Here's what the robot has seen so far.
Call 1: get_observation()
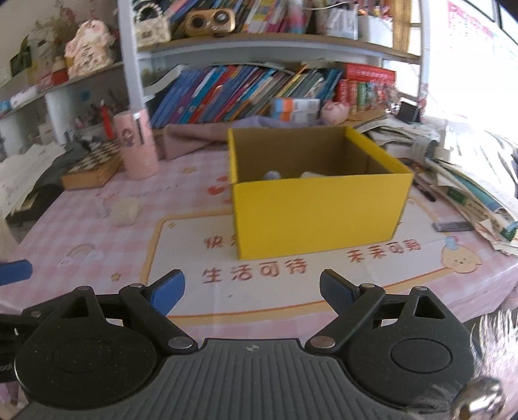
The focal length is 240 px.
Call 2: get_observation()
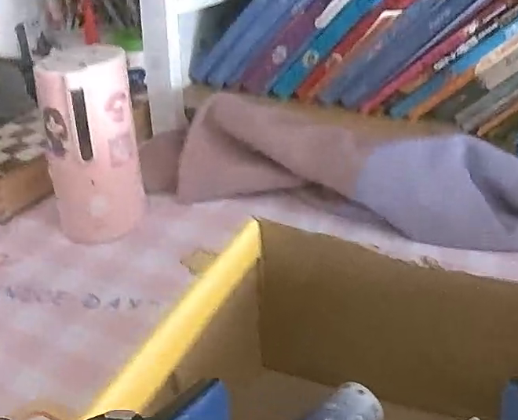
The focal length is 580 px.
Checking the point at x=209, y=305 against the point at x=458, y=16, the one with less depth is the point at x=209, y=305.
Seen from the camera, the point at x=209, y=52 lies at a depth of 711 millimeters.
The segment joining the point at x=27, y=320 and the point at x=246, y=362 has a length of 195 millimeters.
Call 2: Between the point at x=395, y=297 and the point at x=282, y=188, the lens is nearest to the point at x=395, y=297.
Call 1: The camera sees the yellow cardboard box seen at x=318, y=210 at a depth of 275 millimeters.
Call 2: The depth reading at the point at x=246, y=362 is 341 millimeters.
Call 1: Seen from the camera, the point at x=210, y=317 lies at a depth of 247 millimeters.
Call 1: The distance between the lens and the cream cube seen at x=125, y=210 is 379 millimeters.
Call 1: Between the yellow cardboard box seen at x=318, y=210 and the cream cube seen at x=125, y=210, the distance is 313 millimeters.
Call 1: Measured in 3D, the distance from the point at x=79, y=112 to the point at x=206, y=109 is 624 millimeters.
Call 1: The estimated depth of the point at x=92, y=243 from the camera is 348 millimeters.
